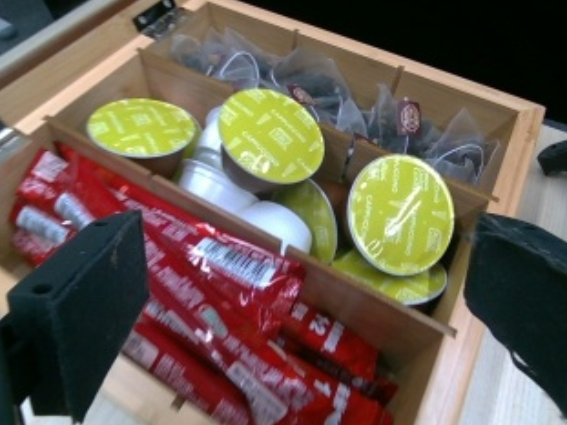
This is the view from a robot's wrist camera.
I want to know how far the wooden divider at 341,285 is from the camera.

around 160 millimeters

what depth is the point at 237,303 at

around 152 millimeters

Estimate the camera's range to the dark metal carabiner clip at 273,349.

I don't see the dark metal carabiner clip anywhere in the frame.

Find any green-lidded capsules. Give the pixel, then the depth in mm.

402,214, 177 millimeters

how far is the point at 130,194 from the point at 177,259 in real life

around 52 millimeters

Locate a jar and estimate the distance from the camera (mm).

I can't spot any jar.

